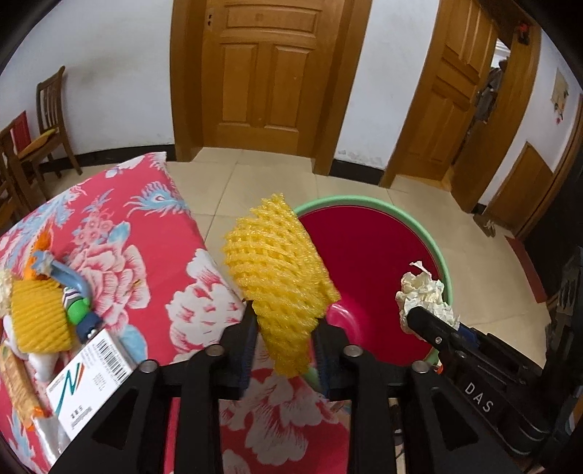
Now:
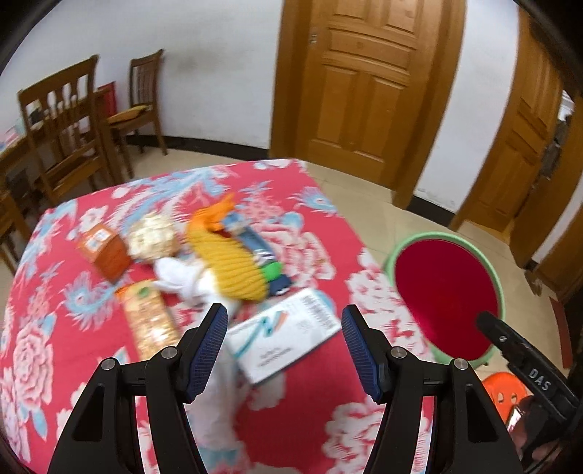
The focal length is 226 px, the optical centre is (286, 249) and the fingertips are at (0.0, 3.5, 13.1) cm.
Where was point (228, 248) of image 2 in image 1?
[35, 296]
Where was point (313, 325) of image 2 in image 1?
[106, 379]
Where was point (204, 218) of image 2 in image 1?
[32, 261]
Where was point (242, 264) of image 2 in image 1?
[39, 314]
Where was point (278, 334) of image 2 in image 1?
[78, 391]
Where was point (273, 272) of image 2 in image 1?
[77, 313]
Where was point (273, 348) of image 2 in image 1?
[78, 407]
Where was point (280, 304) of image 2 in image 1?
[80, 354]
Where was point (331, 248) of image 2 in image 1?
[152, 261]
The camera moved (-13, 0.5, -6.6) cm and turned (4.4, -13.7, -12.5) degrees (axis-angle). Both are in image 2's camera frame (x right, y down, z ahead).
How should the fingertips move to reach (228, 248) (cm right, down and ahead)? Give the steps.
Match in image 1: (35, 296)
Lens distortion: too large to triangulate
Estimated depth ≈ 19.7 cm
Right of the camera = (x − centre x) × depth / focal length = (228 − 286) × 19.7 / 226 = -5.1 cm
Down from the camera = (y − centre y) × depth / focal length = (248 − 249) × 19.7 / 226 = -0.1 cm
From the fingertips = (right, down, depth) − fingertips = (-5.1, -0.1, 19.7) − (0.0, 3.5, 13.1) = (-5.1, -3.6, 6.6) cm
Would closing now pinch that exact spot? no
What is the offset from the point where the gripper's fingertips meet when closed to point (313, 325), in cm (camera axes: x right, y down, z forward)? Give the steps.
Match in image 1: (106, 379)
Lens distortion: too large to triangulate
Estimated depth ≈ 17.9 cm
Right of the camera ≈ 2.2 cm
Down from the camera ≈ 6.3 cm
From the fingertips = (right, down, depth) − fingertips = (2.2, 6.3, 17.9) − (0.0, 3.5, 13.1) = (2.2, 2.8, 4.8) cm
Would closing now pinch that exact spot? no
